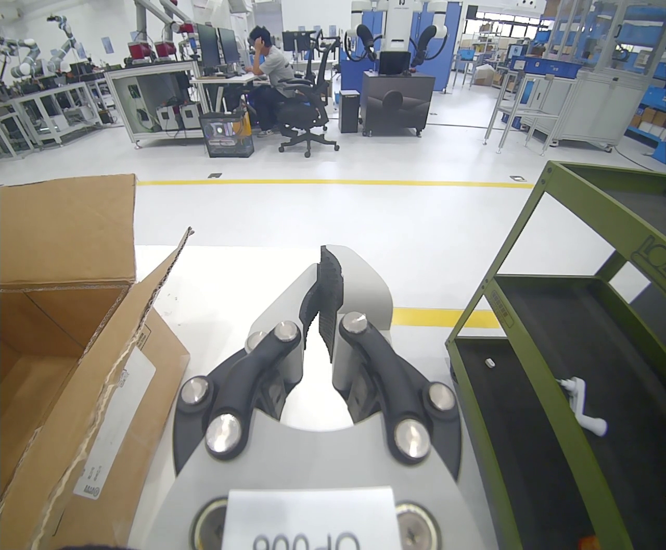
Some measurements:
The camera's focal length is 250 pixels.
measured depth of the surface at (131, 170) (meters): 2.53
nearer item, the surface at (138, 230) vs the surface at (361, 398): surface at (361, 398)
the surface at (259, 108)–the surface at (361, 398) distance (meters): 3.22
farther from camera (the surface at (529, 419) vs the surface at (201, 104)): surface at (201, 104)
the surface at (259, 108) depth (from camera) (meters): 2.68
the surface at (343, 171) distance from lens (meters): 2.35
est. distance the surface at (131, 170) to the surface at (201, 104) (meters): 1.03
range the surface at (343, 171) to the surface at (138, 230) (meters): 1.74
